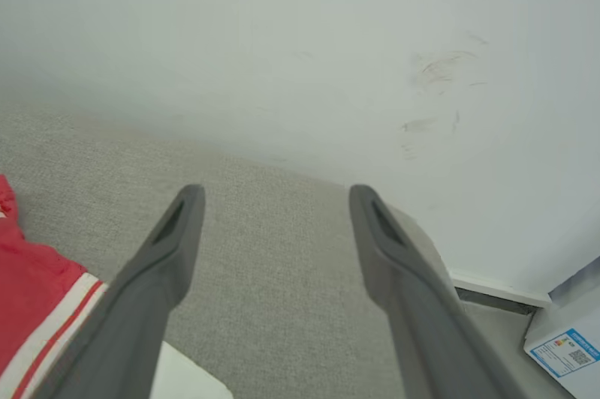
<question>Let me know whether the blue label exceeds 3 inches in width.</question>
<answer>Yes</answer>
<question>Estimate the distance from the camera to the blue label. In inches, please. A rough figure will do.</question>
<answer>28</answer>
